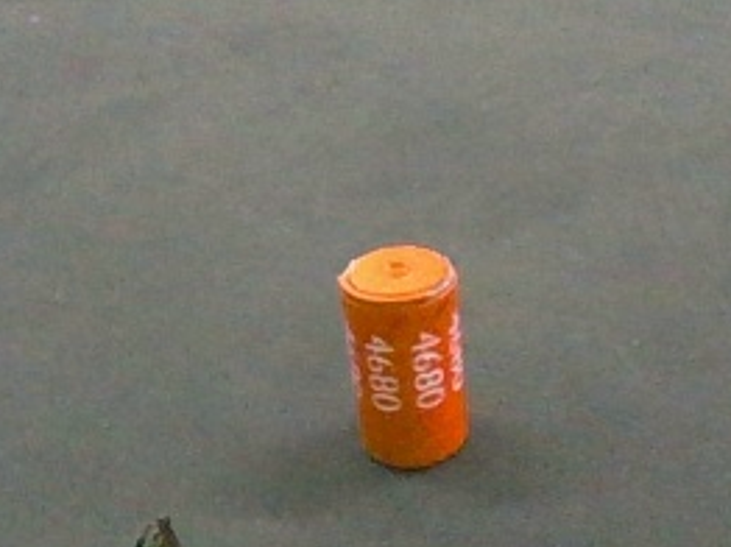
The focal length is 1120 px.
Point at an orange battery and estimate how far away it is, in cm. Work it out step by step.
Location: (400, 355)
Endpoints: (395, 248), (414, 470)
Span in the image = √((414 − 395)² + (470 − 248)²) = 223 px
Physical span ≈ 8.8 cm
Distance = focal length × physical span ÷ span in the image = 1120 × 8.8 ÷ 223 = 44.2 cm
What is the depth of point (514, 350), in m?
0.517
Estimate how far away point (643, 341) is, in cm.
52.2
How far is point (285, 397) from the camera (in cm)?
49.1
